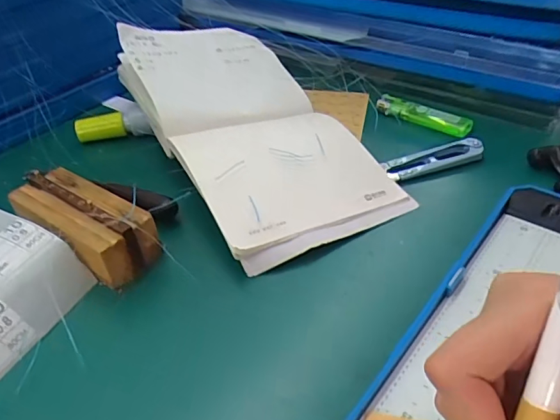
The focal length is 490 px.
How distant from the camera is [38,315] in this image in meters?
0.250

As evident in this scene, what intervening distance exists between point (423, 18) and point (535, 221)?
8.40 inches

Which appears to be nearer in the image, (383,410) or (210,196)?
(383,410)

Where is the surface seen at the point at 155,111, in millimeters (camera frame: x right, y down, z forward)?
(-89, -71, 350)

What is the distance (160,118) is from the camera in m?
0.348

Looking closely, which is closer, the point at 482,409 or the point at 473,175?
the point at 482,409

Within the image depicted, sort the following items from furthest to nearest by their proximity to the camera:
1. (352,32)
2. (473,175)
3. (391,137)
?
(352,32) > (391,137) > (473,175)

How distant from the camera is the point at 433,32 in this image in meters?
0.425

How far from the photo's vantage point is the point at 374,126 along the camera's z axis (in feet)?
1.333

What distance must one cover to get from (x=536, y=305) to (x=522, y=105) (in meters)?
0.270

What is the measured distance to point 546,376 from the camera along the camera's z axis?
154mm

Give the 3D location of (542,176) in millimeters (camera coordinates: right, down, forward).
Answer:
(186, -24, 345)

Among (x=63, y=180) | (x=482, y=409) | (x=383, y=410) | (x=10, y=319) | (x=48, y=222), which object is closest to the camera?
(x=482, y=409)

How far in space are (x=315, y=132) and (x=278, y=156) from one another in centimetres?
4.3

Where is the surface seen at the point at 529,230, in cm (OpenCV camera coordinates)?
(14.9, 1.2, 29.2)

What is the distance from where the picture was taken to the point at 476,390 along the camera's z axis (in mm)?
155

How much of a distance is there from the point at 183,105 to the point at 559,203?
0.263 metres

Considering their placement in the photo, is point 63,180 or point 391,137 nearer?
point 63,180

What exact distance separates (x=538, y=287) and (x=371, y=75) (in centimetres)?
32.2

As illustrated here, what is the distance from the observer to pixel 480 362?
0.156m

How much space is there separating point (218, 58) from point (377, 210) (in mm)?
199

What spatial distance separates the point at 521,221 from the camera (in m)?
0.296

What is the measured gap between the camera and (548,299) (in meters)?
0.160
